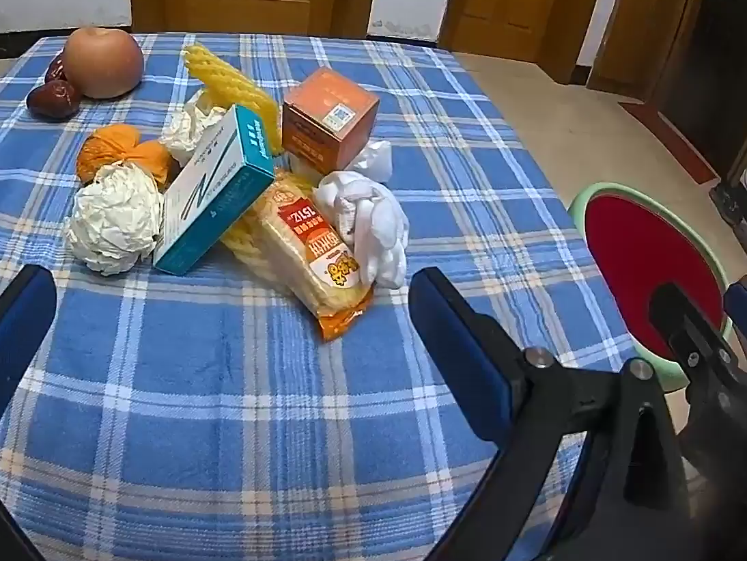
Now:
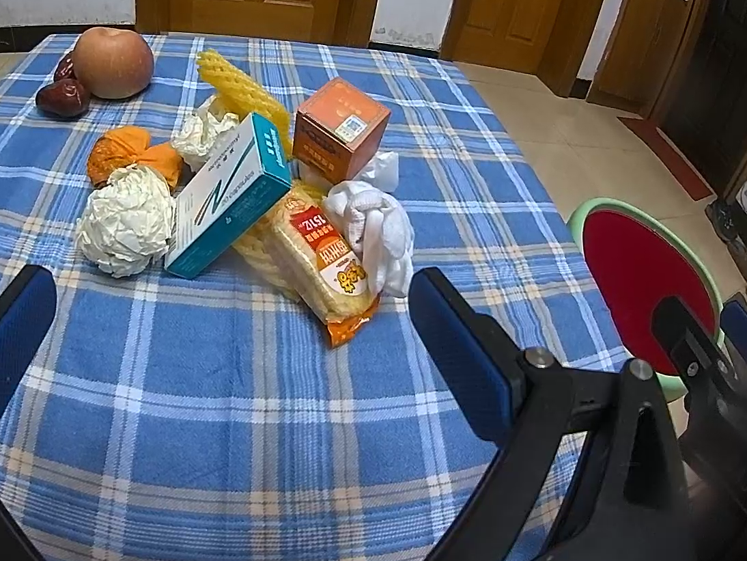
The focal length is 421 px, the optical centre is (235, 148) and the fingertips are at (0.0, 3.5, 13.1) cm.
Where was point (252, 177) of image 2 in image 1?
[234, 168]
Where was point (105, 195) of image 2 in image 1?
[90, 192]
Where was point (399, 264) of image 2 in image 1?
[391, 254]
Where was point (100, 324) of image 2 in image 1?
[90, 323]
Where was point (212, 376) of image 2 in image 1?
[202, 374]
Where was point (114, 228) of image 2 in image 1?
[99, 225]
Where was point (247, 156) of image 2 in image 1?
[229, 148]
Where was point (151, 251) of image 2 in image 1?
[138, 247]
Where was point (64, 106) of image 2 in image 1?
[55, 108]
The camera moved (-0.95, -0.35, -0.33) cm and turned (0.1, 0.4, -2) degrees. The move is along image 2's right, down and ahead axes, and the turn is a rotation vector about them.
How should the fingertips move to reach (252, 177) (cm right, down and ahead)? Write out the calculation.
Match in image 1: (234, 168)
Lens distortion: small
Without the rotation = (234, 168) rotated by (-0.1, -0.4, 2) degrees = (230, 169)
Parallax in x = 230 − 252 = -22 px
Pixels from centre = 230 − 235 = -5 px
Depth = (focal length × move right − pixels from centre × move ahead) ÷ parallax = (421 × (-0.95) − (-5) × (-0.33)) ÷ (-22) = (-399.95 − 1.65) ÷ (-22) = -401.6 ÷ (-22) = 18.3 cm
Right of the camera = (x − centre x) × depth ÷ focal length = (252 − 235) × 18.3 ÷ 421 = 0.7 cm
Down from the camera = (y − centre y) × depth ÷ focal length = (177 − 148) × 18.3 ÷ 421 = 1.3 cm
From the fingertips = (right, down, depth) − fingertips = (0.7, 1.3, 18.3) − (0.0, 3.5, 13.1) = (0.7, -2.2, 5.2) cm
Between the fingers? no
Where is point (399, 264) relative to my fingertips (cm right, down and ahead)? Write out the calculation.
Match in image 1: (391, 254)
Lens distortion: too large to triangulate
Estimated depth ≈ 19.9 cm
Right of the camera ≈ 8.4 cm
Down from the camera ≈ 5.9 cm
From the fingertips = (right, down, depth) − fingertips = (8.4, 5.9, 19.9) − (0.0, 3.5, 13.1) = (8.4, 2.4, 6.8) cm
Between the fingers? no
